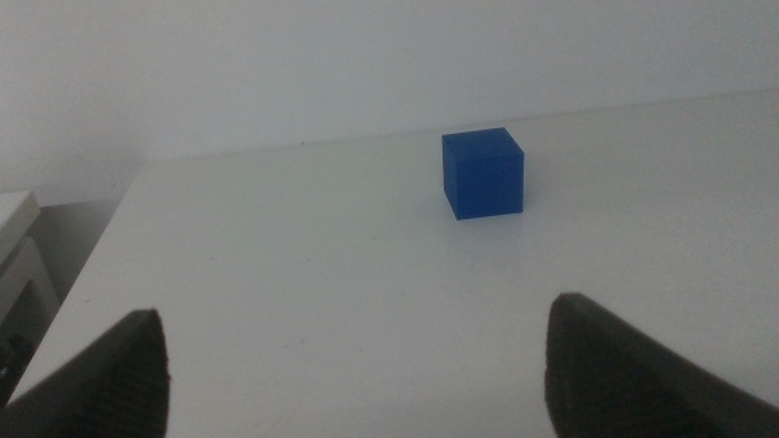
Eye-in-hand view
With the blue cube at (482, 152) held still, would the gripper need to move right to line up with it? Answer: yes
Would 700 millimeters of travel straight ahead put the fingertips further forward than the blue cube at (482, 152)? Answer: yes
